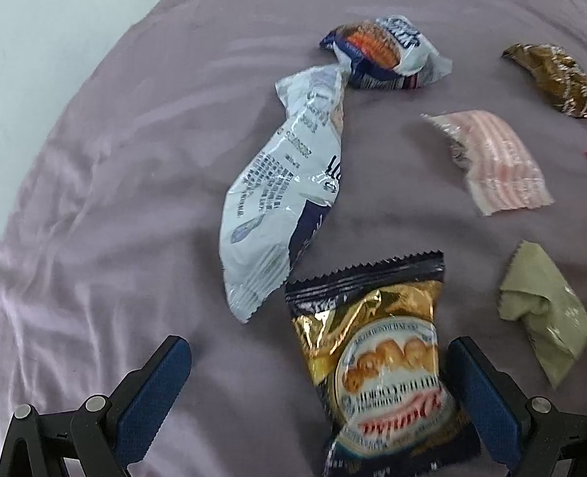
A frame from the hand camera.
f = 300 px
What's the distance between the surface at column 274, row 315 and the surface at column 435, row 240 in inches? Number only.
Answer:
2.9
Okay, how far behind the surface at column 379, row 435 does the surface at column 435, row 240 sit in inches? Number only.
Answer:
1.6
Figure out whether the surface at column 513, row 158 or the surface at column 280, row 57 is nearer the camera.
Answer:
surface at column 513, row 158
Find how much deeper the surface at column 245, row 112 is than the surface at column 447, row 183 in this image. (Unit: inches) Number only.
Answer:
1.8
In the actual world, the surface at column 447, row 183 is how far from the surface at column 245, row 112 in inches? Number only.
Answer:
4.8
Along the viewing direction, how far away is the surface at column 274, row 315 in inches? Number only.
Answer:
4.5
